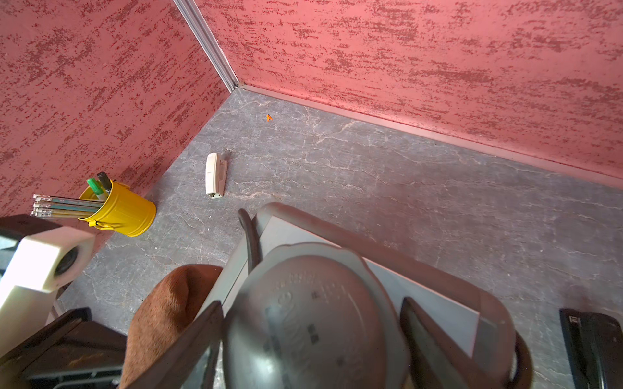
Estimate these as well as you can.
The distance between the lens and the point at x=504, y=147 is 419 millimeters.
In camera coordinates, the point at x=87, y=14 has a depth of 452 millimeters.
The distance between the camera and the point at x=341, y=62 comes out to 475 millimeters.
In camera coordinates, the point at x=535, y=81 has a depth of 321 millimeters.
The point at x=541, y=277 lies at roughly 320 millimeters from the camera.
The camera sees the point at x=518, y=88 at a depth of 338 millimeters.
The point at x=467, y=334 is at a depth of 105 millimeters.
